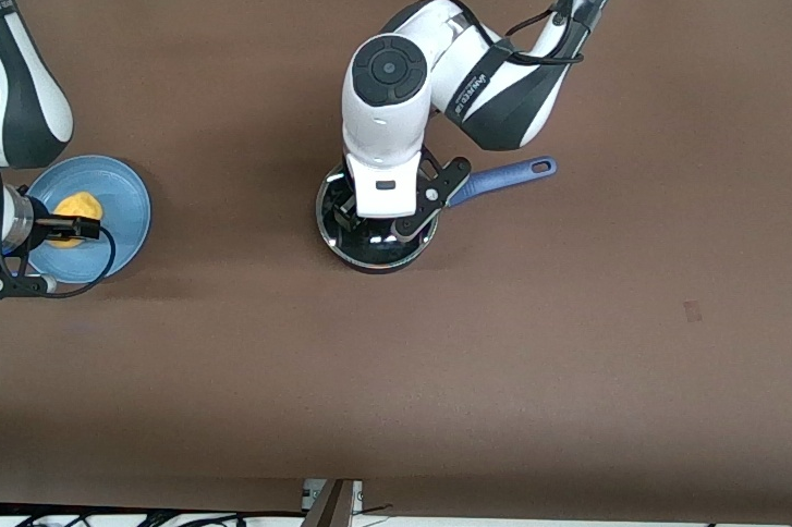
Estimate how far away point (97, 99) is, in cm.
114.8
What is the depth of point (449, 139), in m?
1.13
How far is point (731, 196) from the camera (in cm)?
109.7
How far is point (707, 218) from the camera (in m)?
1.08
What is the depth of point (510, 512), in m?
0.96
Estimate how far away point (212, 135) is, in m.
1.13
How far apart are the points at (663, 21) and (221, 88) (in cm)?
75.0
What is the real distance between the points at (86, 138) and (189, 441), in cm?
49.1
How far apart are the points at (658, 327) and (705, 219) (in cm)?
18.7
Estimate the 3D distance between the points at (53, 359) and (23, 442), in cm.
11.4
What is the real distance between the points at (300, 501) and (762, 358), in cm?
68.8
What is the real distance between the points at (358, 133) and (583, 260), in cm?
53.3
